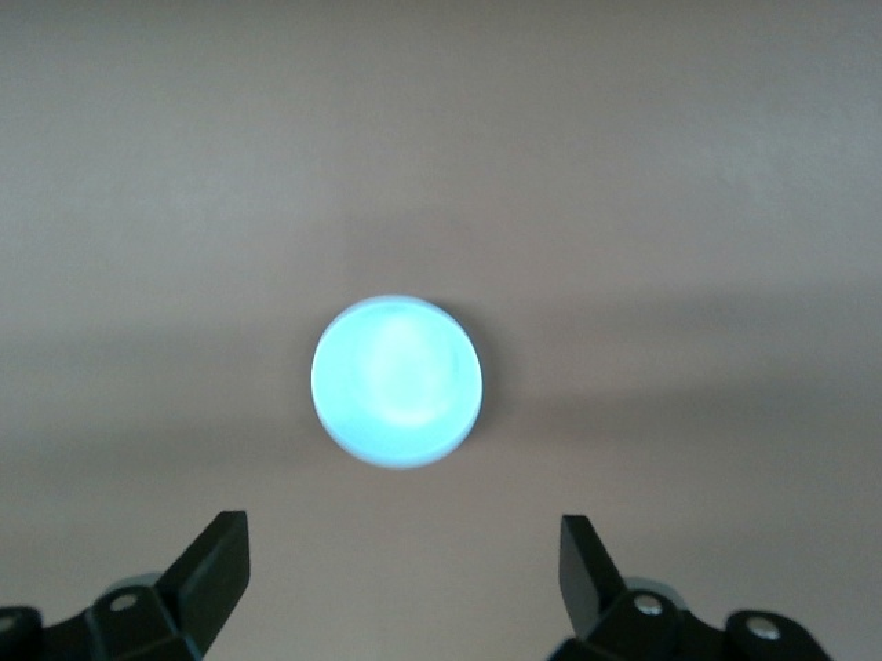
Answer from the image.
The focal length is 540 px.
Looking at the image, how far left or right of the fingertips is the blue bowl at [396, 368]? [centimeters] 2.4 cm to the left
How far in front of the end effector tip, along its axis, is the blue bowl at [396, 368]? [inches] 9.8 in
